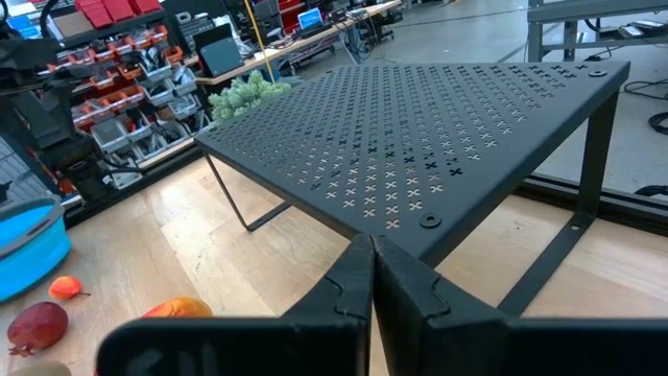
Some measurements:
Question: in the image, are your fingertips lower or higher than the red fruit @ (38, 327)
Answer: The fingertips are higher in the image.

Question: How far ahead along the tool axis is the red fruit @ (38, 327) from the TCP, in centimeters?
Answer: 17.9 centimeters or so.

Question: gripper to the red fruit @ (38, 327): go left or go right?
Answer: Confirmed: left.

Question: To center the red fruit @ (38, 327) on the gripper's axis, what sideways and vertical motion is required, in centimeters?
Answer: You'd move 32.3 centimeters to the left and 20.1 centimeters down.

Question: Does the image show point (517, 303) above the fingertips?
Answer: No.

